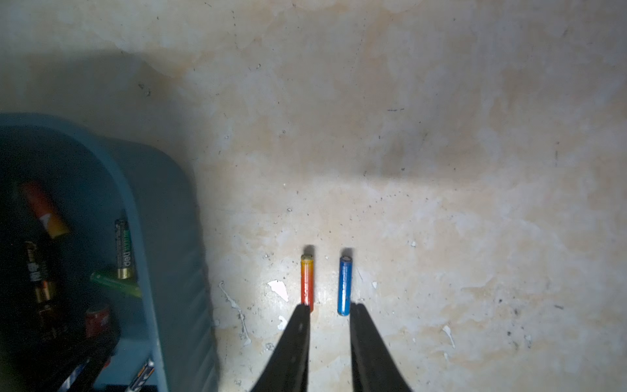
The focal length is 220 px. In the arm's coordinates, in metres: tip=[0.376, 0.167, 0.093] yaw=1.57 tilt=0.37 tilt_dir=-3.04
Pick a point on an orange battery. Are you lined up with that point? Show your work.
Orange battery: at (305, 259)
Spot straight below the gripper: (324, 251)
Error right in the image ≈ -0.014 m
Error up in the image ≈ -0.002 m
Image right, in the arm's axes = (cos(yaw), sin(yaw)) = (cos(1.57), sin(1.57)) = (0.001, 1.000)
Image up, in the arm's axes = (-sin(yaw), cos(yaw)) = (-1.000, 0.001)
Move = error right × image right + error up × image up = -0.014 × (0.001, 1.000) + (-0.002) × (-1.000, 0.001) = (0.002, -0.014) m
Target = tip + move = (0.376, 0.167) + (0.002, -0.014) = (0.378, 0.153) m
Length of the move = √(0.002² + (-0.014)²) = 0.014 m
Lined up (within 0.02 m)? 0.014 < 0.02, so yes
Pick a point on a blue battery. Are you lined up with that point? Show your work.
Blue battery: at (345, 260)
Spot straight below the gripper: (324, 251)
Error right in the image ≈ 0.016 m
Error up in the image ≈ -0.004 m
Image right, in the arm's axes = (cos(yaw), sin(yaw)) = (cos(1.57), sin(1.57)) = (0.001, 1.000)
Image up, in the arm's axes = (-sin(yaw), cos(yaw)) = (-1.000, 0.001)
Move = error right × image right + error up × image up = 0.016 × (0.001, 1.000) + (-0.004) × (-1.000, 0.001) = (0.004, 0.016) m
Target = tip + move = (0.376, 0.167) + (0.004, 0.016) = (0.380, 0.183) m
Length of the move = √(0.004² + 0.016²) = 0.016 m
Lined up (within 0.02 m)? 0.016 < 0.02, so yes
